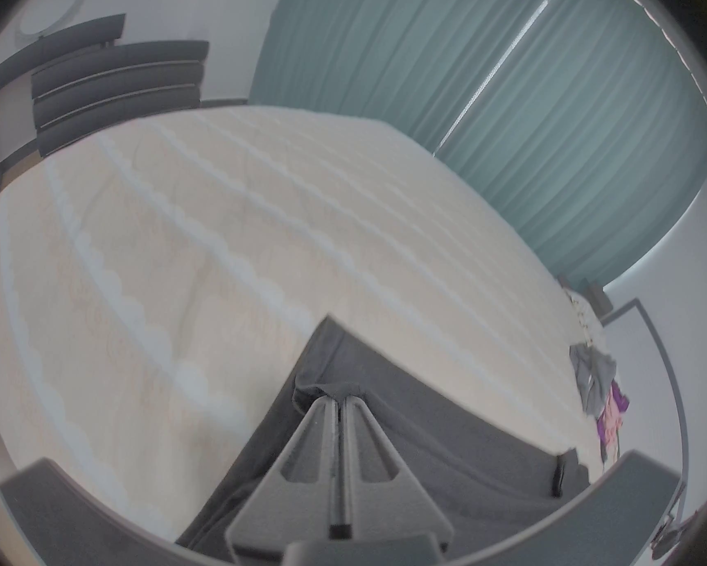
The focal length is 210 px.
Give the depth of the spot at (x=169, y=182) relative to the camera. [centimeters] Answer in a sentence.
Relative to the camera, the spot at (x=169, y=182) sits at a depth of 16.1 cm.
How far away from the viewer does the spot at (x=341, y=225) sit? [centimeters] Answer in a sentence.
The distance between the lens and the spot at (x=341, y=225) is 23.9 cm.
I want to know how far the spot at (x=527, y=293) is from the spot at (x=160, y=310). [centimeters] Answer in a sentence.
The vector from the spot at (x=527, y=293) to the spot at (x=160, y=310) has a length of 69.6 cm.
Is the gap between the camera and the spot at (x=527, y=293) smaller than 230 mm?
No.
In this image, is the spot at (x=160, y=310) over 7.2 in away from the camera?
No.
